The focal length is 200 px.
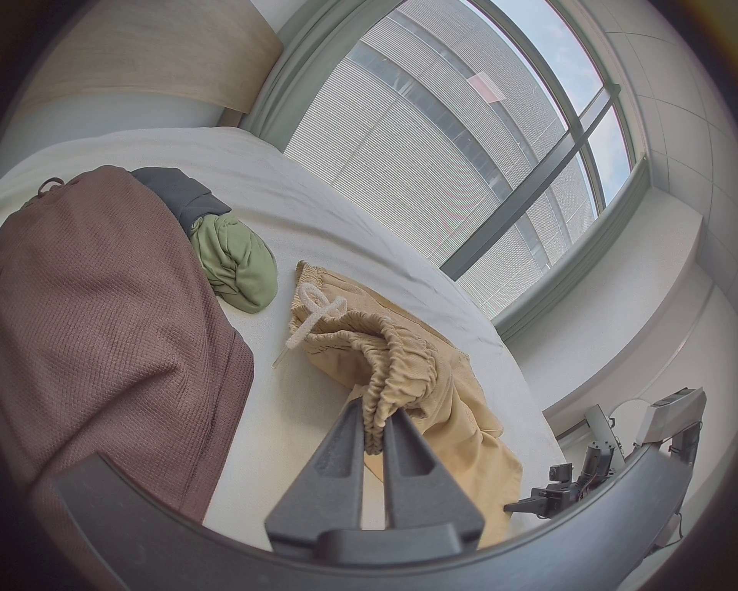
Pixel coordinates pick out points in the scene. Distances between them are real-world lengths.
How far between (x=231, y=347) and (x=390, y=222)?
1.221 metres

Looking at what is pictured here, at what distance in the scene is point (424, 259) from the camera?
1.109 metres

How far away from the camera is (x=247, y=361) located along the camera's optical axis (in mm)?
159

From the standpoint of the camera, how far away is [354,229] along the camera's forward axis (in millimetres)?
620

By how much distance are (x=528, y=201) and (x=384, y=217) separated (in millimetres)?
1016

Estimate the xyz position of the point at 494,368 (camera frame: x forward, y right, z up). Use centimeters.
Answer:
(60.9, 44.5, -25.7)

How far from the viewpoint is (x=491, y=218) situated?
124.1 centimetres

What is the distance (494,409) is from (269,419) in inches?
19.60

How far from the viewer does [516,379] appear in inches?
29.00

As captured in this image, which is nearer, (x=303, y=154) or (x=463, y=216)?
(x=303, y=154)

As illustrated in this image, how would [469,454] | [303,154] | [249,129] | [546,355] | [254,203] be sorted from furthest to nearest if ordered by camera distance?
[546,355], [303,154], [249,129], [254,203], [469,454]

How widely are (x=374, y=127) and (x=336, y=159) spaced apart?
0.277 metres

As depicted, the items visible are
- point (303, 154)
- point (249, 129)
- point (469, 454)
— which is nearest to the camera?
point (469, 454)

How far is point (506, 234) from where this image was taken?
1.234m

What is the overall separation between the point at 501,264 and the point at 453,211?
0.597 meters

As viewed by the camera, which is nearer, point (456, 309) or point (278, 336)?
point (278, 336)

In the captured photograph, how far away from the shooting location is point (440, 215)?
1223 millimetres

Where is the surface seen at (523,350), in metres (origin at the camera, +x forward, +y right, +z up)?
(1.605, 1.517, -0.537)

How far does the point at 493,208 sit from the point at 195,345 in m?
1.637

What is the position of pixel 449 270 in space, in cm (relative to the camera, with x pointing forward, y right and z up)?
(141.4, 60.4, 18.9)

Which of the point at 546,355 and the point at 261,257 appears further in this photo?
the point at 546,355

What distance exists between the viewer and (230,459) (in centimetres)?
10.0

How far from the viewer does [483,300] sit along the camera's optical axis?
5.172 feet
